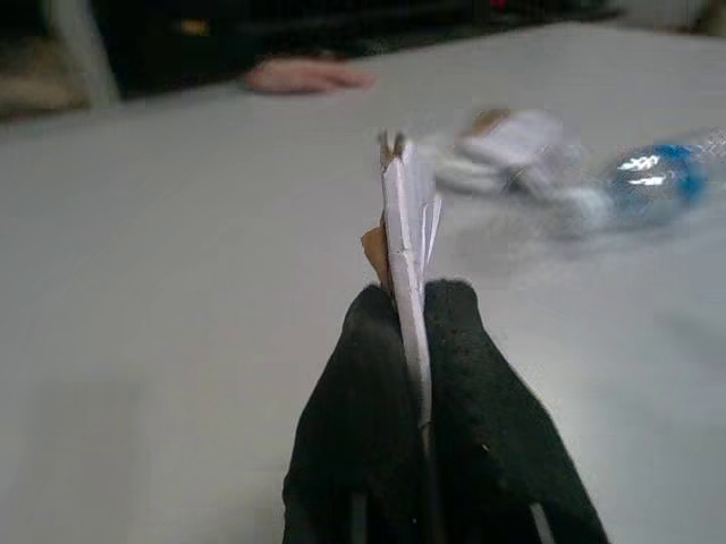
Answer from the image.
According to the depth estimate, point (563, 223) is 31.5 centimetres from the camera.
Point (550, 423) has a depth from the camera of 6.5 centimetres.
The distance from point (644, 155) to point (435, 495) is 31.4 centimetres.
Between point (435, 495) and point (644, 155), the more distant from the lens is point (644, 155).
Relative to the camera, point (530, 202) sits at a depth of 34.4 centimetres.
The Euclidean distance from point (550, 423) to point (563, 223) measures 27.7 centimetres.
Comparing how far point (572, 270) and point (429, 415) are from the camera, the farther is point (572, 270).
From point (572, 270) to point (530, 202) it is 8.7 centimetres.
